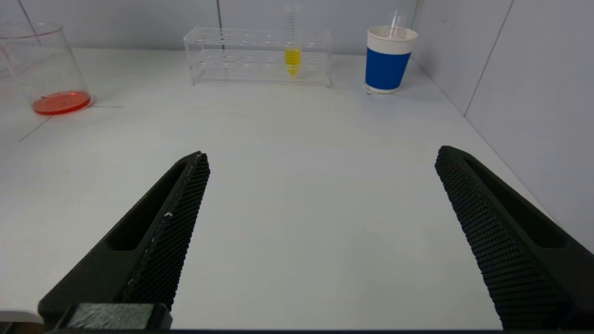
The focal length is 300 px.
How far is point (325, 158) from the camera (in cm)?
35.7
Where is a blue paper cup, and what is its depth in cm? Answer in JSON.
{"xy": [388, 50], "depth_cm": 45.2}
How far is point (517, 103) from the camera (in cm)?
34.0
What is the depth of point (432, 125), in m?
0.43
